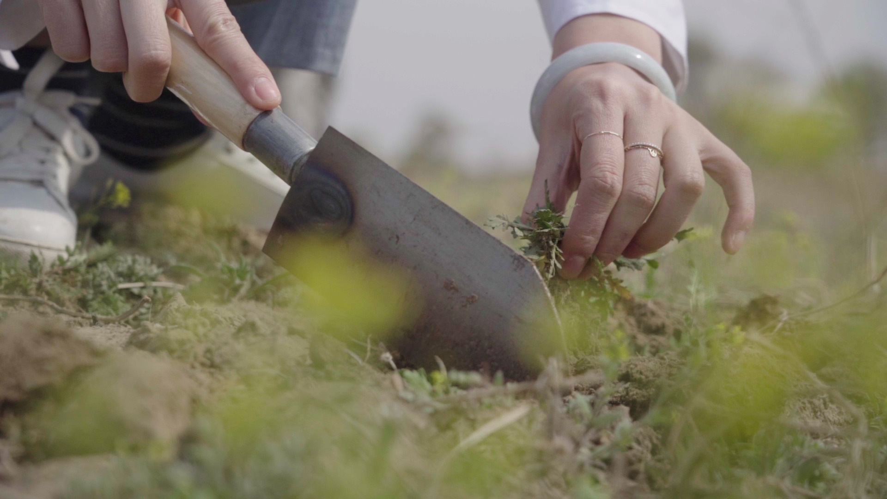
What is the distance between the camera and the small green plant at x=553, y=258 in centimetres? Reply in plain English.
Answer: Somewhere near 37.8 cm.
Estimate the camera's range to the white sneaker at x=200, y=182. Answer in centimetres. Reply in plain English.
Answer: It's about 61.9 cm away.
